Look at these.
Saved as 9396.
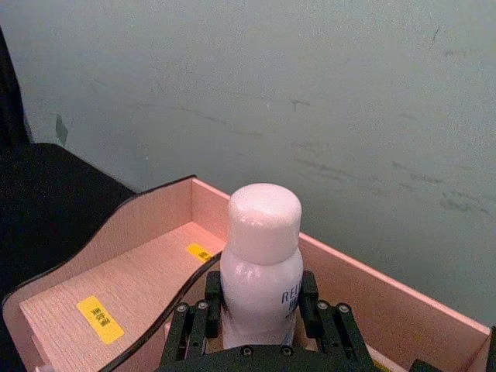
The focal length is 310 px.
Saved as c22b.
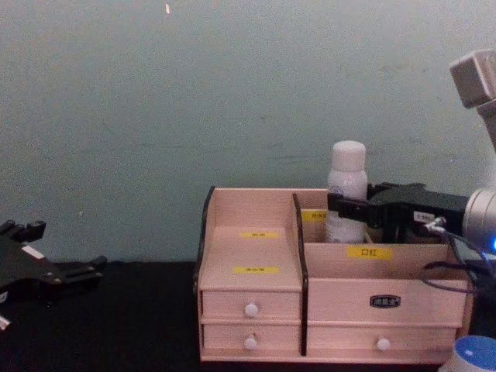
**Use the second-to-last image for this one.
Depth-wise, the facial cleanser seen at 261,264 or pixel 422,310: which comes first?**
the facial cleanser seen at 261,264

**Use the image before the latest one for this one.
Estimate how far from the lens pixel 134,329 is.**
21.9 cm

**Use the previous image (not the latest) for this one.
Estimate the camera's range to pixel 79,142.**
66.5 cm

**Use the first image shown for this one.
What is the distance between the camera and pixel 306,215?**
34.4 cm

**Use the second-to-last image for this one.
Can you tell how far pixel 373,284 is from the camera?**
21.2 cm

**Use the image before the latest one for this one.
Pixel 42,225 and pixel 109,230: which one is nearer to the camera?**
pixel 109,230

